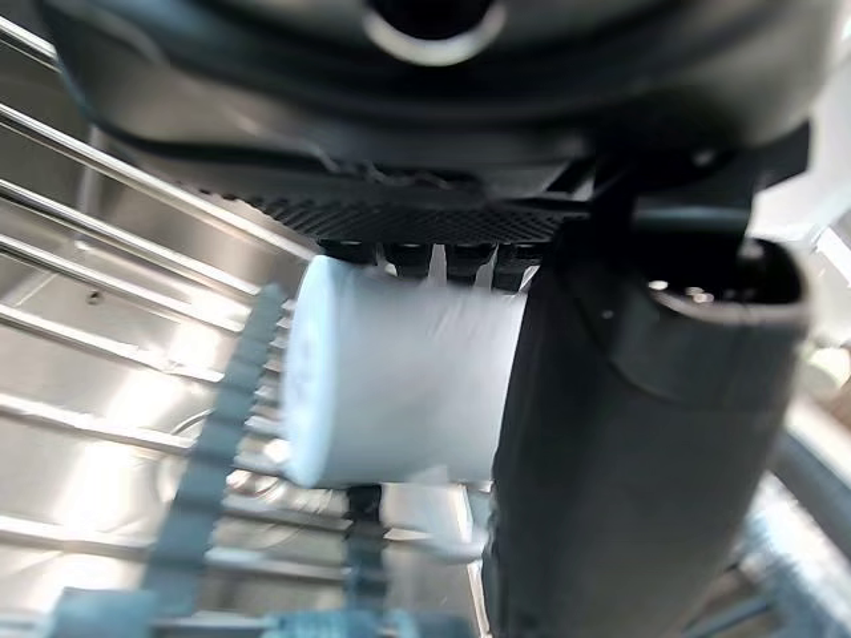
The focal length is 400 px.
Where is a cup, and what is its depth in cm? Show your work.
Position in the image: (399, 384)
Endpoints: (376, 483), (413, 282)
Apparent span = √((413 − 376)² + (483 − 282)²) = 204 px
Physical span ≈ 5.8 cm
Depth = focal length × physical span / apparent span = 400 × 5.8 / 204 = 11.4 cm
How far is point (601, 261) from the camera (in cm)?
5.0
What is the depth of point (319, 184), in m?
0.054
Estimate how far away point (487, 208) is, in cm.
6.3
